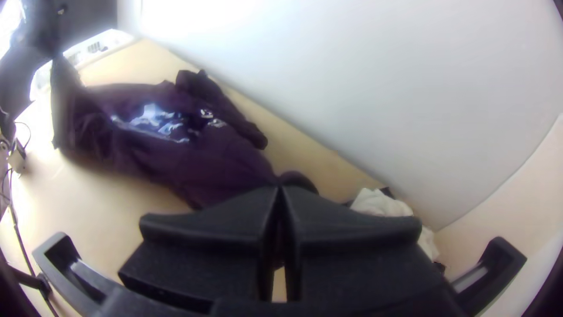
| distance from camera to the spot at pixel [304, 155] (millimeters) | 483 |
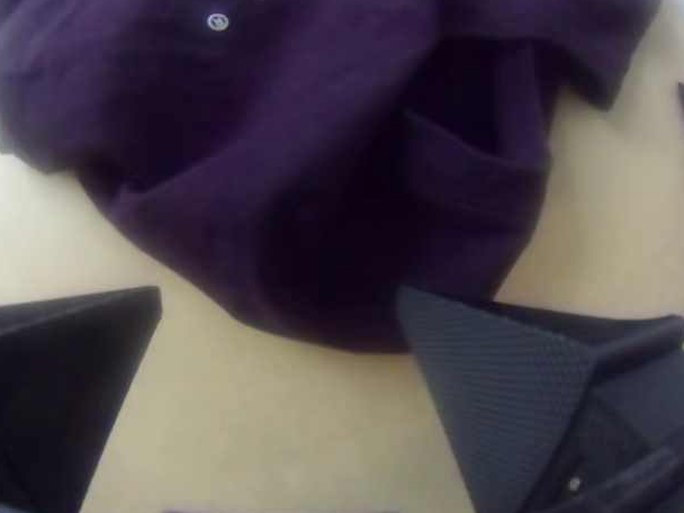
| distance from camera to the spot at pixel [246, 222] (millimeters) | 114 |
